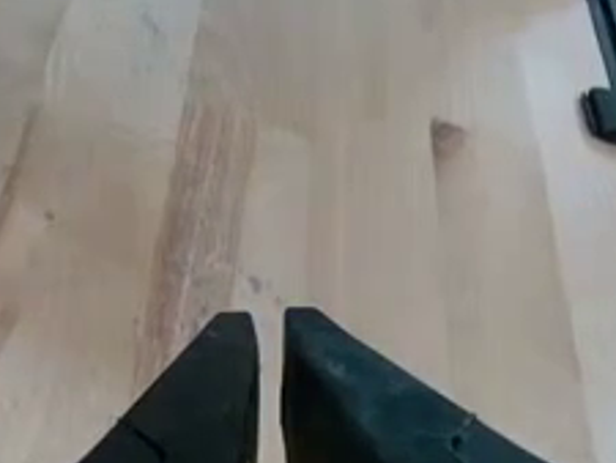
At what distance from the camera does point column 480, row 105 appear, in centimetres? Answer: 35.7 centimetres
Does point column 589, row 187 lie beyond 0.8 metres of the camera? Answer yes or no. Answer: no
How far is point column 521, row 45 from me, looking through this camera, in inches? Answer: 15.5 inches
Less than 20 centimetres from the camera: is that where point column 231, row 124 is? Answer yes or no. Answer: no
